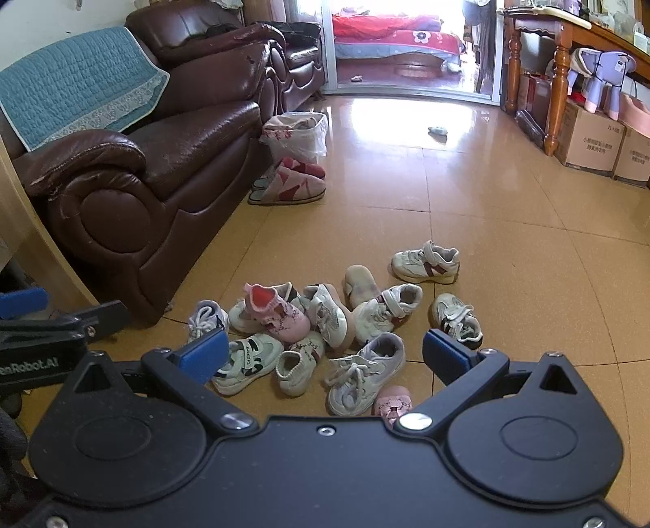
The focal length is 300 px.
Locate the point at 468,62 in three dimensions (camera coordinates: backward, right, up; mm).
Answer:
(-3052, 1891, 2715)

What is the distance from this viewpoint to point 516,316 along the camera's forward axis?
1.864 feet

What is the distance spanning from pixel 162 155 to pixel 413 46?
12.044ft

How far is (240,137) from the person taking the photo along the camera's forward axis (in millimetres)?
894

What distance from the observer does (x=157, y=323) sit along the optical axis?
63.6 cm

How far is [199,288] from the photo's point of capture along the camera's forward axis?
71.1 centimetres

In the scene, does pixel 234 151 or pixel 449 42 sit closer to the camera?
pixel 234 151

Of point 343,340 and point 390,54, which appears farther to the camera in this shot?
point 390,54

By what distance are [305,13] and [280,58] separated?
1.18m

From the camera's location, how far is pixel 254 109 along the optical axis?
2.963 feet

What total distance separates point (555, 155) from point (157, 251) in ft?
5.63

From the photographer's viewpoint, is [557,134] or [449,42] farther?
[449,42]

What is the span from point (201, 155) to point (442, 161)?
0.88 metres

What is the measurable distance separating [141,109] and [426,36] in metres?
3.59

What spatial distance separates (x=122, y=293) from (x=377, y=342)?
0.54m

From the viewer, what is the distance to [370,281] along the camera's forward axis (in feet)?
2.10

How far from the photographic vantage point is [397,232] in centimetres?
79.6

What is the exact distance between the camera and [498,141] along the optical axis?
1244 mm

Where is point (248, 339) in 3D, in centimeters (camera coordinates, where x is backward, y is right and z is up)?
(-54.4, -15.1, -14.1)

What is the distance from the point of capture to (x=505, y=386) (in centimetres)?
7.6

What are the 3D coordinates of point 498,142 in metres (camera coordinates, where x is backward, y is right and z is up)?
(-1.235, 0.848, 0.606)

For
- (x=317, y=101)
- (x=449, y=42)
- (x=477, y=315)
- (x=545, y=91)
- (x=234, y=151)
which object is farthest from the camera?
(x=449, y=42)

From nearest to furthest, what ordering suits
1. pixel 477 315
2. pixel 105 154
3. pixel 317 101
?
1. pixel 105 154
2. pixel 477 315
3. pixel 317 101
